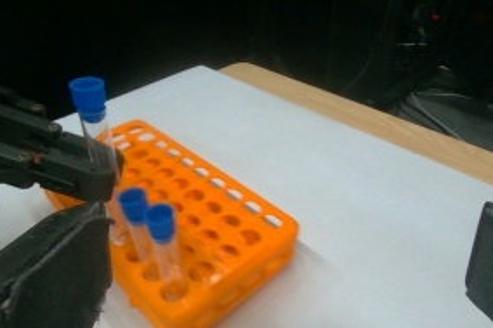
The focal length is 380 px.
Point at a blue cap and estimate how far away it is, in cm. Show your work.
Pixel: (158, 214)
Opposite edges: (160, 203), (160, 242)
Apparent size = 242 - 203 = 39 px
Real size: about 2.1 cm
Depth = focal length * real size / apparent size = 380 * 2.1 / 39 = 20.5 cm
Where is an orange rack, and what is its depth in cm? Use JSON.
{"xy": [238, 233], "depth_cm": 28.4}
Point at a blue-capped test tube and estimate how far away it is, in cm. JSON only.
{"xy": [134, 198], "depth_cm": 21.5}
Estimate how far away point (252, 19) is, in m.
1.581
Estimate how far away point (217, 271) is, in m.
0.256
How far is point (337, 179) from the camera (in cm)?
40.6
